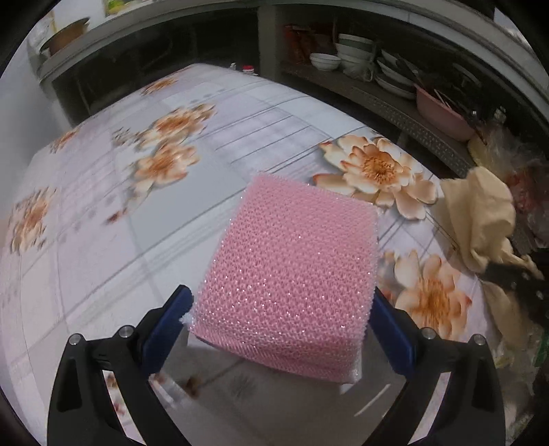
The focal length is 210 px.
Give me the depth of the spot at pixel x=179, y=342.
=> 88 mm
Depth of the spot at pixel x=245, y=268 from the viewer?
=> 82 mm
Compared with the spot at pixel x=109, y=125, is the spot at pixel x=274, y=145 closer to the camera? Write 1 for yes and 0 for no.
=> 1
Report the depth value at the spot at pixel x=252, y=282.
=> 80 mm
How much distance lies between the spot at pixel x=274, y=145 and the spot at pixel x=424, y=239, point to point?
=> 141 mm
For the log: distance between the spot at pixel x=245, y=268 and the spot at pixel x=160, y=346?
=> 47 mm
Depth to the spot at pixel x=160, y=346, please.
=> 63 mm
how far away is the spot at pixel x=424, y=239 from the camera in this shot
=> 121 mm
